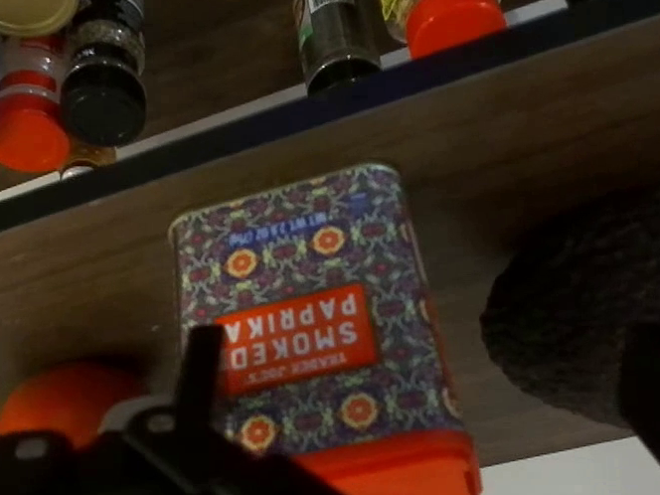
* **pixel (36, 198) distance from the lid at pixel (402, 469):** 0.125 m
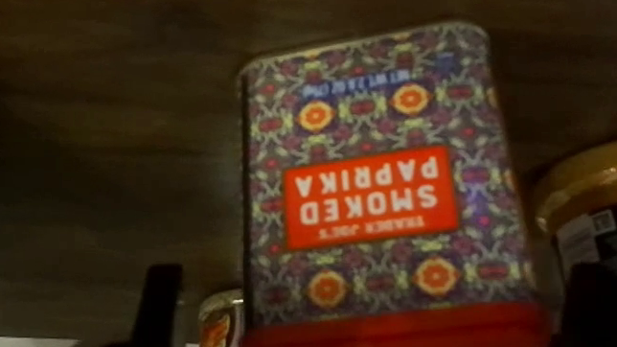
* **pixel (54, 148) distance from pixel (217, 5):** 0.079 m
